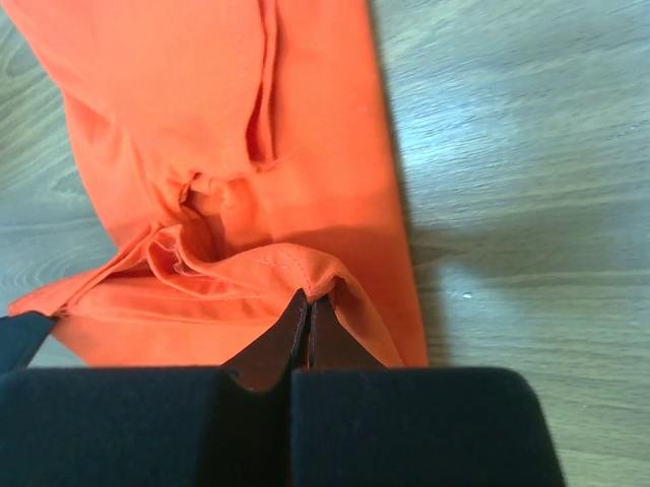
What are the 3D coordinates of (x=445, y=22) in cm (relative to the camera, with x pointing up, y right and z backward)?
(7.7, 4.1, -13.7)

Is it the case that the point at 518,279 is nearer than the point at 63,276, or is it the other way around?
the point at 518,279

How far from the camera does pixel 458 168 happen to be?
14.9 cm

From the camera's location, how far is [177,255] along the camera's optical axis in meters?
0.211

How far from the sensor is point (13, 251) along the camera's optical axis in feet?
1.353

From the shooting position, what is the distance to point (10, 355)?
208mm

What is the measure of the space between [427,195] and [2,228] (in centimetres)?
45.6

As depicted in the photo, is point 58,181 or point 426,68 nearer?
point 426,68

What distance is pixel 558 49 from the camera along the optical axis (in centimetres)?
12.2

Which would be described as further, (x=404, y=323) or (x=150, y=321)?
(x=150, y=321)

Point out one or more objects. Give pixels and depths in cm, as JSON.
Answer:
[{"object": "orange t-shirt", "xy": [153, 122], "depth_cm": 20.9}]

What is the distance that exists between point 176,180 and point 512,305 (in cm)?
17.4

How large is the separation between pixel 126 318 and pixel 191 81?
128mm

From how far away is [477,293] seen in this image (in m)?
0.159

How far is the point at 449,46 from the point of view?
0.453 ft

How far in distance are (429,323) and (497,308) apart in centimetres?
3.0

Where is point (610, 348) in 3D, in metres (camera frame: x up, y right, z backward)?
(-0.036, 0.100, -0.139)

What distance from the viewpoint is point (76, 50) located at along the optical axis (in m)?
0.226
